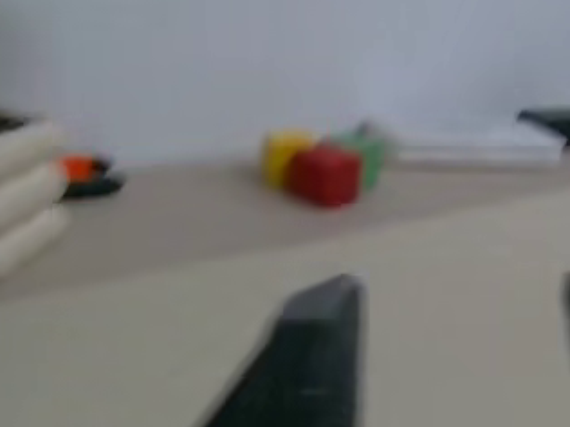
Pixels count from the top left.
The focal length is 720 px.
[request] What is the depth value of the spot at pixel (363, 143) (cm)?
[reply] Close to 61.9 centimetres.
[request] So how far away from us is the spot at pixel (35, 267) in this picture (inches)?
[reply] Estimated at 17.5 inches.
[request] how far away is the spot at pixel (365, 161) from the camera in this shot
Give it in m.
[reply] Looks like 0.614 metres.
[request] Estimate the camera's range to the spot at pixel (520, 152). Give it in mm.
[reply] I'd estimate 724 millimetres.
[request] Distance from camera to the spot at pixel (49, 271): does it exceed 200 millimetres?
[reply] Yep
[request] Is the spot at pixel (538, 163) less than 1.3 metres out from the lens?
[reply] Yep
